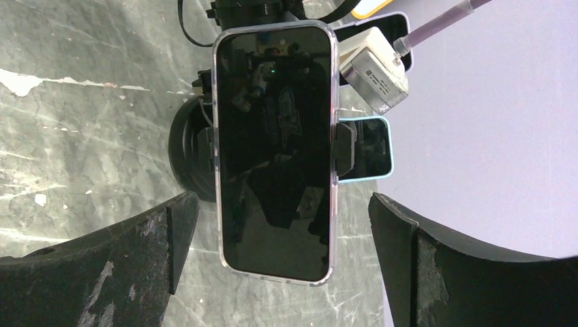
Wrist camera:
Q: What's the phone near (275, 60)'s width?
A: The real-world width of the phone near (275, 60) is close to 7.0 cm.
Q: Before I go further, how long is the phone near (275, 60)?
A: Physically, the phone near (275, 60) is about 14.7 cm in length.
